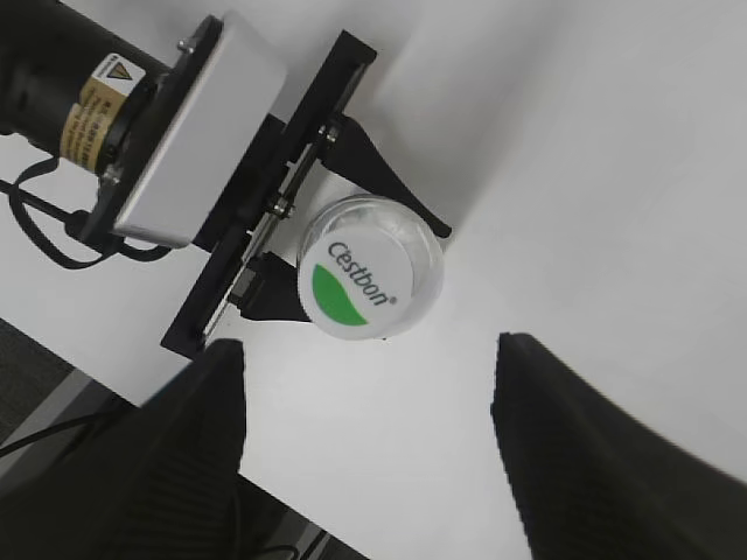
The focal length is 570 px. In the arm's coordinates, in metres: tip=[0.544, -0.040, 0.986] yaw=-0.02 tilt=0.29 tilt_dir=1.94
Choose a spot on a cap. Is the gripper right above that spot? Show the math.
Cap: pixel (364, 284)
Where the gripper would land: (379, 344)
Gap right in the picture ≈ -0.004 m
Gap up in the picture ≈ 0.016 m
Picture right, in the arm's axes = (cos(yaw), sin(yaw)) = (cos(-0.02), sin(-0.02)) = (1.000, -0.020)
Picture up, in the arm's axes = (-sin(yaw), cos(yaw)) = (0.020, 1.000)
Move = gap right · picture right + gap up · picture up = -0.004 · (1.000, -0.020) + 0.016 · (0.020, 1.000) = (-0.004, 0.016) m
Goal = tip + move = (0.544, -0.040) + (-0.004, 0.016) = (0.540, -0.024) m
Length of the move = √((-0.004)² + 0.016²) = 0.016 m
Lined up (within 0.02 m)? 0.016 < 0.02, so yes
